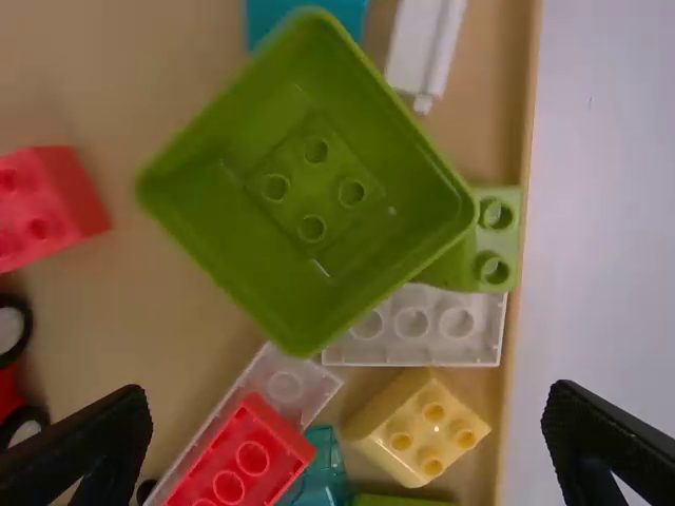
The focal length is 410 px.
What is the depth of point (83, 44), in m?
0.132
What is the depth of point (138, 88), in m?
0.135
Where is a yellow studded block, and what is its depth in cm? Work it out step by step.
Location: (413, 429)
Edge pixels: (379, 393), (448, 464)
Size in pixels = √((448 - 379)² + (464 - 393)²) = 99 px
Physical size ≈ 3.4 cm
Depth = focal length × physical size / size in pixels = 410 × 3.4 / 99 = 14.1 cm
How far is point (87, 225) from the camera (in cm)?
13.8
